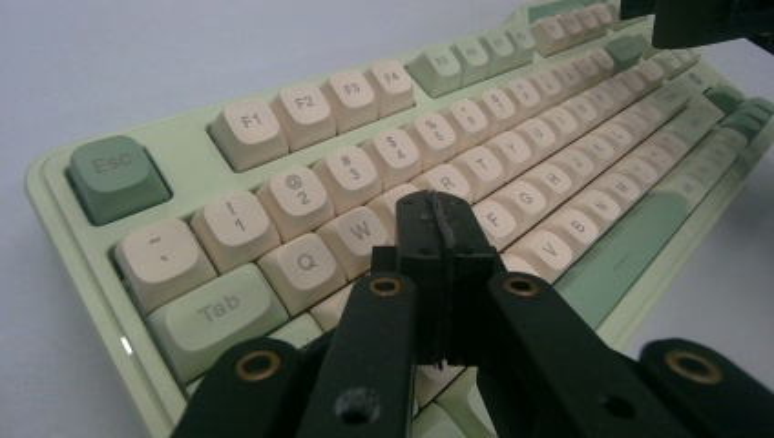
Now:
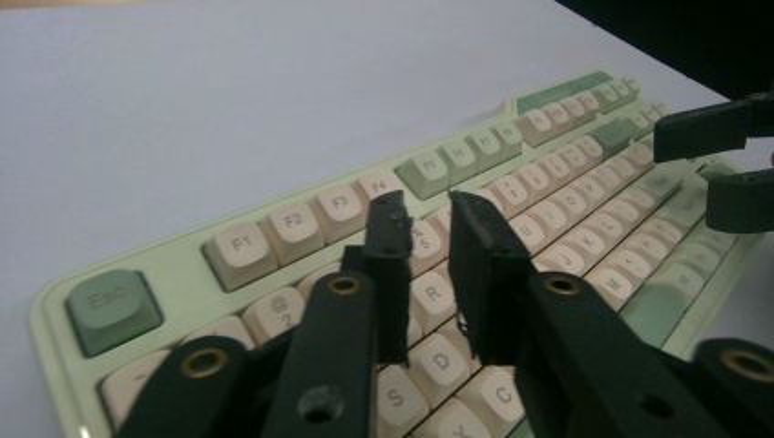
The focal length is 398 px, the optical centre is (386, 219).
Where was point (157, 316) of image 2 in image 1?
[166, 191]
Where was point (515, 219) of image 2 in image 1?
[527, 122]
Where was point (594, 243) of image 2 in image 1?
[603, 149]
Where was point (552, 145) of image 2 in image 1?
[563, 56]
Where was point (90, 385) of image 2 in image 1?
[102, 252]
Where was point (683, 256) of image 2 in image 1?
[687, 168]
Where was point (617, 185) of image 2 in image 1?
[627, 98]
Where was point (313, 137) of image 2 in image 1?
[313, 40]
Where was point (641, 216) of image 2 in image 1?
[652, 129]
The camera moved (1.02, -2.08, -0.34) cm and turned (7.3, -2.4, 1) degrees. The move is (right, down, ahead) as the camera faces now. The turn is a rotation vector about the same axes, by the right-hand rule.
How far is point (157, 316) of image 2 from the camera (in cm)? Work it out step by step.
In image 1: (166, 191)
Lens distortion: small
Without the rotation = (166, 191) rotated by (-7.3, 2.4, -1) degrees = (187, 245)
Parallax in y = 245 - 316 = -71 px
Pixels from centre = 245 - 219 = 26 px
Depth = (focal length × move down - pixels from centre × move ahead) / parallax = (398 × (-2.08) - 26 × (-0.34)) / (-71) = (-827.84 - (-8.84)) / (-71) = -819 / (-71) = 11.5 cm
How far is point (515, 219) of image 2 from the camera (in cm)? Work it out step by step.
In image 1: (527, 122)
Lens distortion: small
Without the rotation = (527, 122) rotated by (-7.3, 2.4, -1) degrees = (541, 171)
Parallax in y = 171 - 219 = -48 px
Pixels from centre = 171 - 219 = -48 px
Depth = (focal length × move down - pixels from centre × move ahead) / parallax = (398 × (-2.08) - (-48) × (-0.34)) / (-48) = (-827.84 - 16.32) / (-48) = -844.16 / (-48) = 17.6 cm
